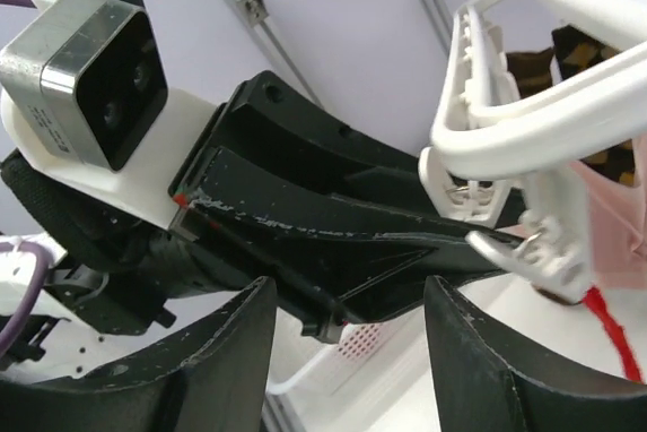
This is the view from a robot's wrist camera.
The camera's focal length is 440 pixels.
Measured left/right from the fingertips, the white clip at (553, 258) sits 63 mm right.
